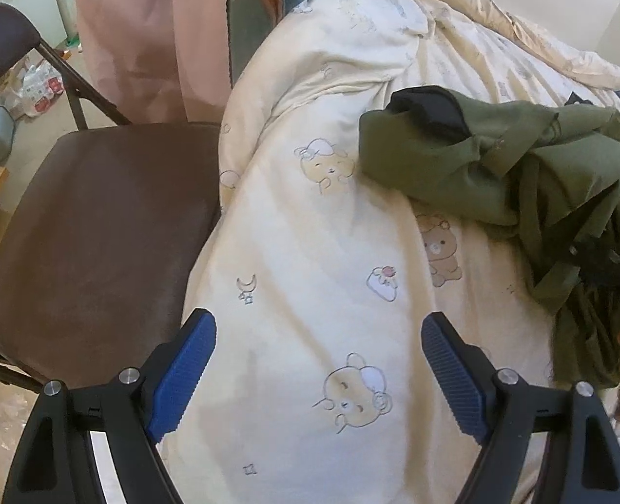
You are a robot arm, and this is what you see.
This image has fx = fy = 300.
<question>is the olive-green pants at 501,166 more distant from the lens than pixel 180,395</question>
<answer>yes</answer>
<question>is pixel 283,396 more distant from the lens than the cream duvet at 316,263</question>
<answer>no</answer>
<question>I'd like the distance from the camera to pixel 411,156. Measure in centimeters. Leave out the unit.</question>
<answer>21.2</answer>
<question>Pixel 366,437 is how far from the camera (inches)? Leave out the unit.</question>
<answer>6.9</answer>
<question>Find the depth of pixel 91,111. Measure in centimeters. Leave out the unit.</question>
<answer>36.2</answer>
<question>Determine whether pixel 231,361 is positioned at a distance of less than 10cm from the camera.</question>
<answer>no</answer>
